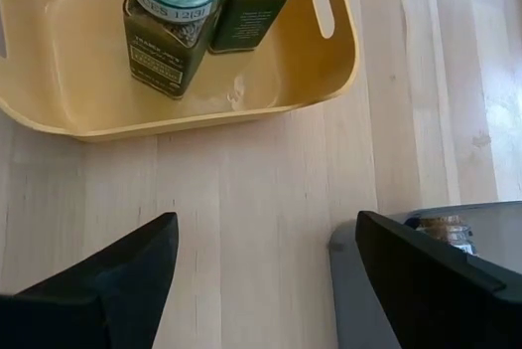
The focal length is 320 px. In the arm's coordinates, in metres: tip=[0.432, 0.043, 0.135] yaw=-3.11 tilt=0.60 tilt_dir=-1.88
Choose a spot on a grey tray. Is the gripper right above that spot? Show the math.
Grey tray: at (516, 216)
Spot straight below the gripper: (210, 232)
Error right in the image ≈ 0.200 m
Error up in the image ≈ 0.012 m
Image right, in the arm's axes = (cos(yaw), sin(yaw)) = (cos(-3.11), sin(-3.11)) = (-1.000, -0.032)
Image up, in the arm's axes = (-sin(yaw), cos(yaw)) = (0.032, -1.000)
Move = error right * image right + error up * image up = 0.200 * (-1.000, -0.032) + 0.012 * (0.032, -1.000) = (-0.200, -0.018) m
Goal = tip + move = (0.432, 0.043) + (-0.200, -0.018) = (0.232, 0.025) m
Length of the move = sqrt((-0.200)^2 + (-0.018)^2) = 0.201 m
Lined up (within 0.02 m)? 0.201 >= 0.02, so no
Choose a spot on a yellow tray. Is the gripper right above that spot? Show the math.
Yellow tray: at (169, 110)
Spot straight below the gripper: (210, 232)
Error right in the image ≈ -0.034 m
Error up in the image ≈ 0.089 m
Image right, in the arm's axes = (cos(yaw), sin(yaw)) = (cos(-3.11), sin(-3.11)) = (-1.000, -0.032)
Image up, in the arm's axes = (-sin(yaw), cos(yaw)) = (0.032, -1.000)
Move = error right * image right + error up * image up = -0.034 * (-1.000, -0.032) + 0.089 * (0.032, -1.000) = (0.037, -0.088) m
Goal = tip + move = (0.432, 0.043) + (0.037, -0.088) = (0.469, -0.045) m
Length of the move = sqrt(0.037^2 + (-0.088)^2) = 0.095 m
Lined up (within 0.02 m)? 0.095 >= 0.02, so no
